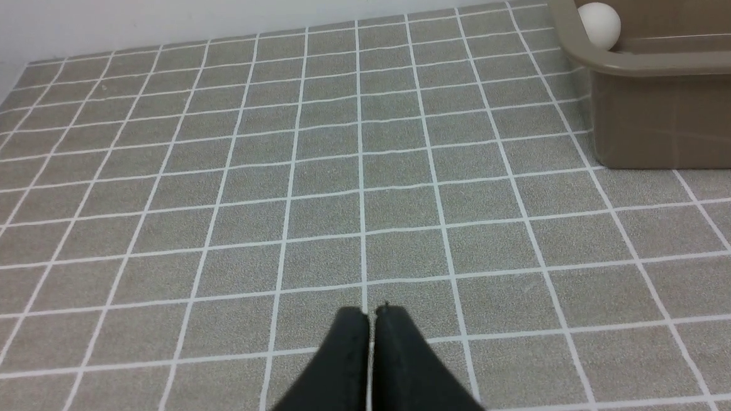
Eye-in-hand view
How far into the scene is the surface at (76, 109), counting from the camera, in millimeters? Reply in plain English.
The surface at (76, 109) has a depth from the camera of 468 mm.
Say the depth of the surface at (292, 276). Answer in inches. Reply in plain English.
In camera coordinates, the surface at (292, 276) has a depth of 12.3 in.
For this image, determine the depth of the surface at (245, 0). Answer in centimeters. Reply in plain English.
The camera sees the surface at (245, 0) at a depth of 53.4 cm.
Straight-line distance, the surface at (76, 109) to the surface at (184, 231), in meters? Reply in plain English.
The surface at (76, 109) and the surface at (184, 231) sit about 0.201 m from each other.
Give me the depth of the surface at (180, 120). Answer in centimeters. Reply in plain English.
In this image, the depth of the surface at (180, 120) is roughly 44.1 cm.
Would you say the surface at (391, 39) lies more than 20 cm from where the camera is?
yes
